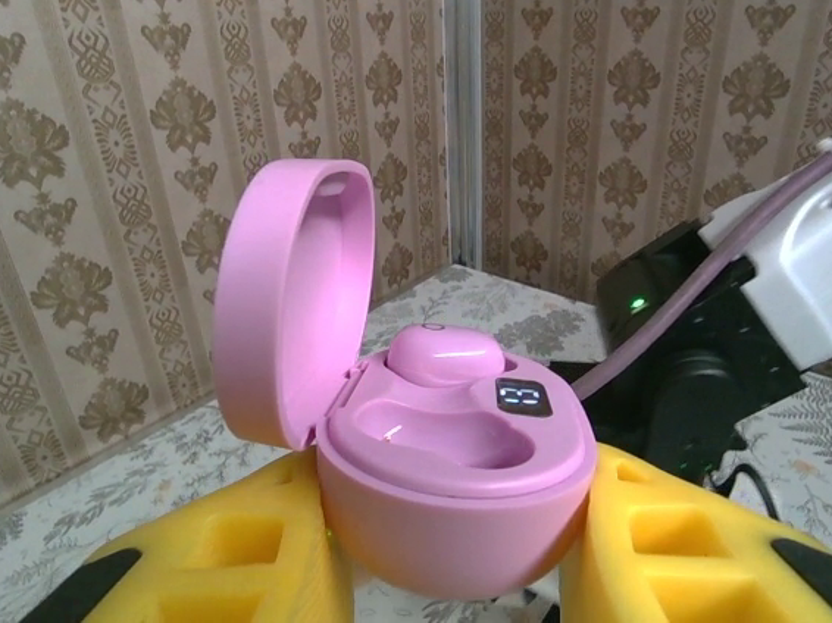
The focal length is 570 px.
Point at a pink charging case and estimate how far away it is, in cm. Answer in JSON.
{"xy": [456, 445], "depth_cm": 8.3}
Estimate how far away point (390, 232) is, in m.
0.849
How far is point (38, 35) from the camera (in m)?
0.460
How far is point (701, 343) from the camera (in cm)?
21.7
